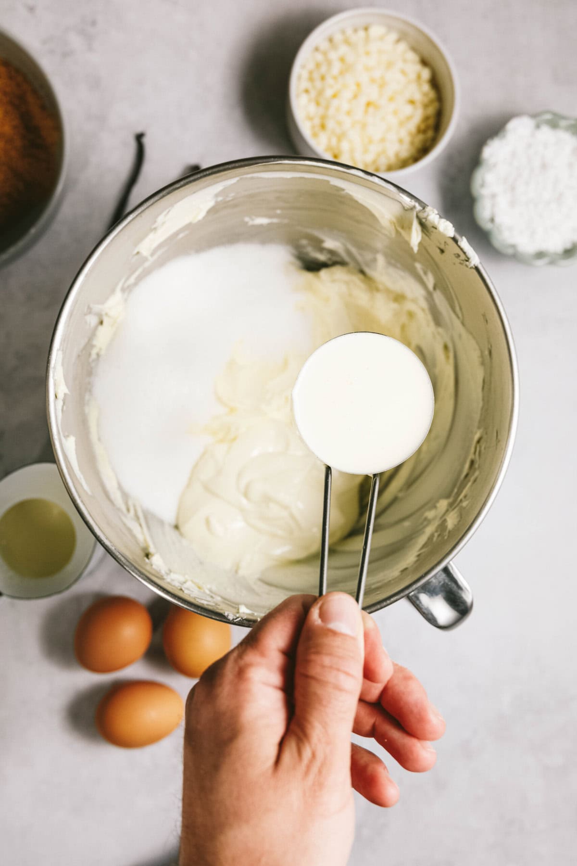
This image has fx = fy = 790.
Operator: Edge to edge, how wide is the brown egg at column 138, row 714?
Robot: The brown egg at column 138, row 714 has a width of 1.5 in.
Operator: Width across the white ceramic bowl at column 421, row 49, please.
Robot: A grasp on the white ceramic bowl at column 421, row 49 requires a jaw opening of about 3.9 in.
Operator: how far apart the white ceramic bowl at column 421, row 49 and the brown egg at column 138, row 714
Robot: Measured point to point, the white ceramic bowl at column 421, row 49 and the brown egg at column 138, row 714 are 17.3 in apart.
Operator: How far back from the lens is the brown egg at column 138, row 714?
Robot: The range from the camera to the brown egg at column 138, row 714 is 18.7 in.
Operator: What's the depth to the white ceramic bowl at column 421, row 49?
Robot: The z-distance from the camera to the white ceramic bowl at column 421, row 49 is 19.1 in.
